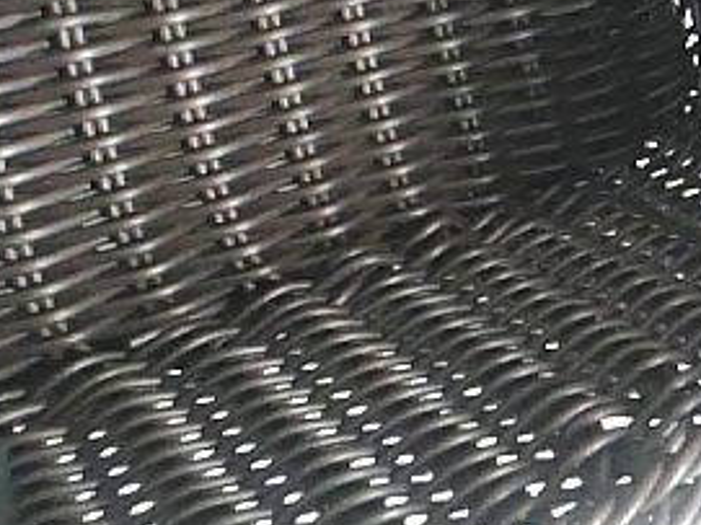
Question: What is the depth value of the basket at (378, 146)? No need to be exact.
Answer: ~35 centimeters

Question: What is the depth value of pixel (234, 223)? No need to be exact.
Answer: ~33 centimeters

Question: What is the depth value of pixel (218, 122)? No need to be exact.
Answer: ~32 centimeters

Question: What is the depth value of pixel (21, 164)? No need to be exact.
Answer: ~30 centimeters

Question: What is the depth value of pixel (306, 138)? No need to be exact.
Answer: ~34 centimeters

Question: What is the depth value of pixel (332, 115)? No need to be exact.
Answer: ~34 centimeters

